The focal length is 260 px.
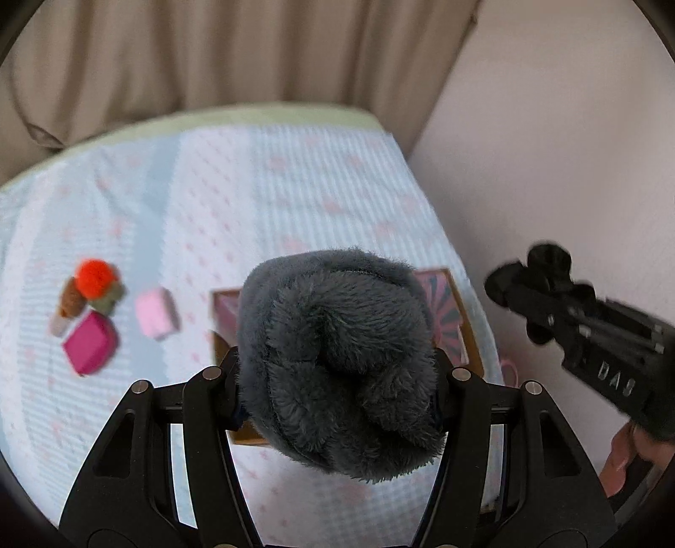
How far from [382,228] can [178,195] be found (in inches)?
16.06

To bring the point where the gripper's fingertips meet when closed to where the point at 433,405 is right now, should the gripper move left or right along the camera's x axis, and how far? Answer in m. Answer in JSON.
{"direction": "right", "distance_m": 0.031}

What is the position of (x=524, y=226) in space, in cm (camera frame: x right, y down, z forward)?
(41.9, -7.7, 46.8)

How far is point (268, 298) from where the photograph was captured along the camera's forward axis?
0.076 metres

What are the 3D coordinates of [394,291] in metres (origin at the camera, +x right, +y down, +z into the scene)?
(0.017, 0.009, 0.077)

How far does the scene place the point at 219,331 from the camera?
25.7cm

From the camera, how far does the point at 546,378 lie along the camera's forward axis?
401 millimetres

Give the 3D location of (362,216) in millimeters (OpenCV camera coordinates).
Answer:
(49, -84, 493)

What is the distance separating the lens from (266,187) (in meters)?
0.483

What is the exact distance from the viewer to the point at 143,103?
18.65 inches

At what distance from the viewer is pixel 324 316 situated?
0.072 metres

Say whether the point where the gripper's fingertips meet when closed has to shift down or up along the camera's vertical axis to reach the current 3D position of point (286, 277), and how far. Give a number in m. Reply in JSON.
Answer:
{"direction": "up", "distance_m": 0.030}

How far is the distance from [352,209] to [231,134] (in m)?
0.351

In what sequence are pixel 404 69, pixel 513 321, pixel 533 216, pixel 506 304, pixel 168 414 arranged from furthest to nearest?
pixel 404 69 > pixel 513 321 > pixel 533 216 > pixel 506 304 > pixel 168 414

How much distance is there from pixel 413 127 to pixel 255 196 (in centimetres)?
56.4

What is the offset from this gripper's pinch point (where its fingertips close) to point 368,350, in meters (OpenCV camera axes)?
(0.009, -0.010, -0.061)

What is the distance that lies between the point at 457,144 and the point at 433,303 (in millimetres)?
492

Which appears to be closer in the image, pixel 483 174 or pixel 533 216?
pixel 533 216

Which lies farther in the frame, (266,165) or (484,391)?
(266,165)

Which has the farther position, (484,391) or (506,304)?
(506,304)

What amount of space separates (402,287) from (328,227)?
15.34 inches

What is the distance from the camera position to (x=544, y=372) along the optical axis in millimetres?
410

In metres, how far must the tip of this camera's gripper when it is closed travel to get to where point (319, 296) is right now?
0.063

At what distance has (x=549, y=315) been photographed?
0.360 feet

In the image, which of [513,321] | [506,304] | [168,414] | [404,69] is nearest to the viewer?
[168,414]

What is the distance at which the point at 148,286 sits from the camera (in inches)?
13.53

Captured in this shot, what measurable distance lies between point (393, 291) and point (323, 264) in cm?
2.3
